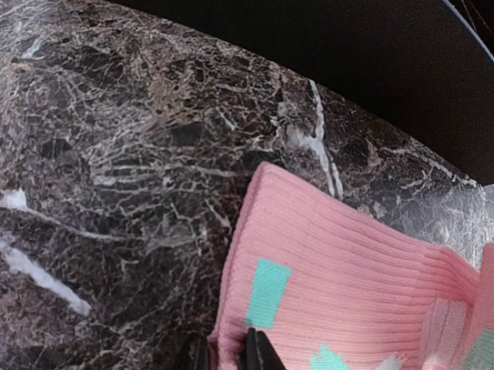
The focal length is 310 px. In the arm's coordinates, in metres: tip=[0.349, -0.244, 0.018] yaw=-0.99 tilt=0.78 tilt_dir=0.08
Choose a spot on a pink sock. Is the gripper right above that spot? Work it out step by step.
Pink sock: pixel (376, 296)
Spot straight below the gripper: (226, 342)
Error right in the picture ≈ 0.076 m
Error up in the picture ≈ 0.005 m
Picture right, in the arm's axes = (cos(yaw), sin(yaw)) = (cos(-0.99), sin(-0.99)) = (0.549, -0.836)
Picture up, in the arm's axes = (-sin(yaw), cos(yaw)) = (0.836, 0.549)
Move = error right × picture right + error up × picture up = 0.076 × (0.549, -0.836) + 0.005 × (0.836, 0.549) = (0.046, -0.061) m
Goal = tip + move = (0.349, -0.244) + (0.046, -0.061) = (0.395, -0.305) m
Length of the move = √(0.046² + (-0.061)²) = 0.076 m
Lined up (within 0.02 m)? 0.076 ≥ 0.02, so no
